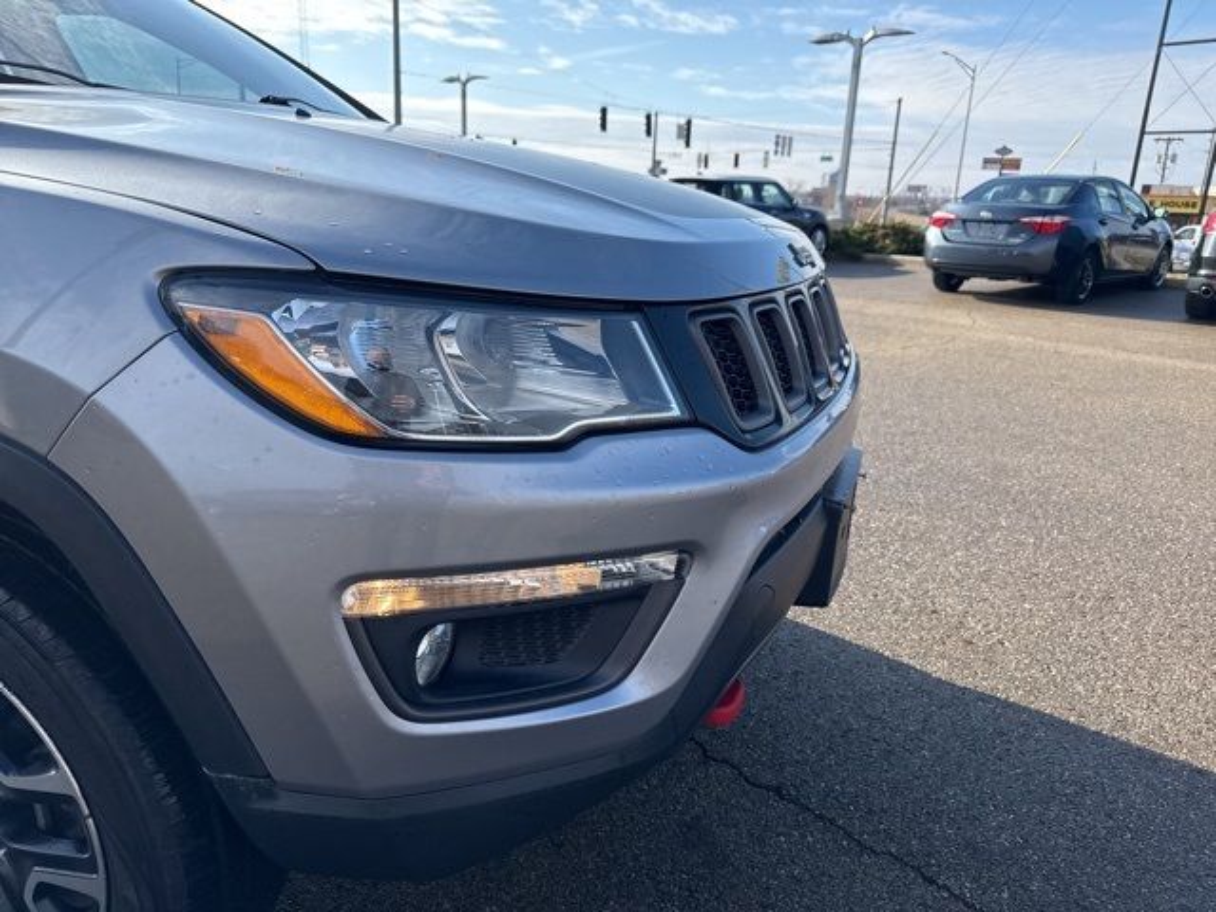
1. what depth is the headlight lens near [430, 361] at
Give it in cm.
approx. 133.6 centimetres
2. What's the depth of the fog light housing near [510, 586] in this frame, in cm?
approx. 133.1 centimetres
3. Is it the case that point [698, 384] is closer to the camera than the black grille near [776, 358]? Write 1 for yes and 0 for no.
1
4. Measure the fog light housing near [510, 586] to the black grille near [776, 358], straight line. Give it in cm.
approx. 57.5 centimetres
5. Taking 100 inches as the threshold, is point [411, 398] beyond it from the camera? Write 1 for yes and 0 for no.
0
